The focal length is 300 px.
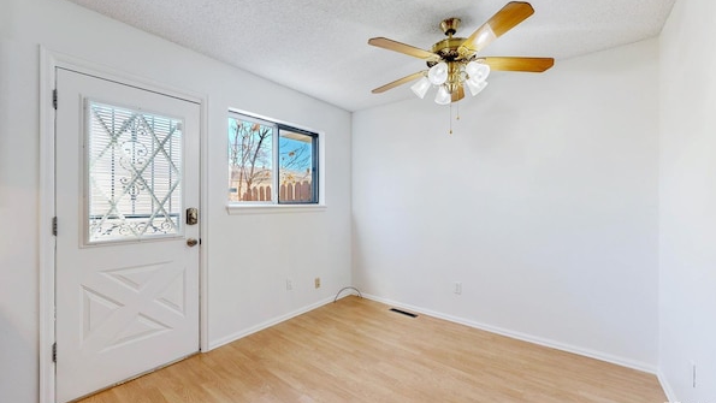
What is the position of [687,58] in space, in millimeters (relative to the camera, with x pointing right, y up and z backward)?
(1793, 779, -1629)

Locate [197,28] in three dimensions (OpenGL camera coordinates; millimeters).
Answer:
(-1102, 1192, -2040)

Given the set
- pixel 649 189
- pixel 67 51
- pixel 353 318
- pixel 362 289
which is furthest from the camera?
pixel 362 289

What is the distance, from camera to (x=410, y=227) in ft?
11.2

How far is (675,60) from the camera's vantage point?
1818 millimetres

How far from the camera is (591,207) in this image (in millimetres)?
2381

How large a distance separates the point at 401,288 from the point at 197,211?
230cm

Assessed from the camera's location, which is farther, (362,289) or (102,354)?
(362,289)

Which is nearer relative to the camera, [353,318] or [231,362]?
[231,362]

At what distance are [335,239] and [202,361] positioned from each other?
6.12ft

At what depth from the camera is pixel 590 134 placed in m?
2.37

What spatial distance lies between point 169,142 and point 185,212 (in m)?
0.54

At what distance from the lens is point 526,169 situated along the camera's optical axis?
2.66 metres

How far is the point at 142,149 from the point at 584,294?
354cm

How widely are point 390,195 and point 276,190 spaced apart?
1329 millimetres

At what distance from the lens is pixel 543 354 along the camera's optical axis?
2.42m

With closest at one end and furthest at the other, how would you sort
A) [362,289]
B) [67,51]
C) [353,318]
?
[67,51], [353,318], [362,289]

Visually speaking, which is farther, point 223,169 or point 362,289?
point 362,289

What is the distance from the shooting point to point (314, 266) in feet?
11.3

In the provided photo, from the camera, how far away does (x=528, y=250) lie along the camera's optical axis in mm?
2665

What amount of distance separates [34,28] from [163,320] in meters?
1.97

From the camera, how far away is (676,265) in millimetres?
1818

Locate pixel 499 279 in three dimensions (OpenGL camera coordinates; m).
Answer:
(1.34, -0.74, -2.82)
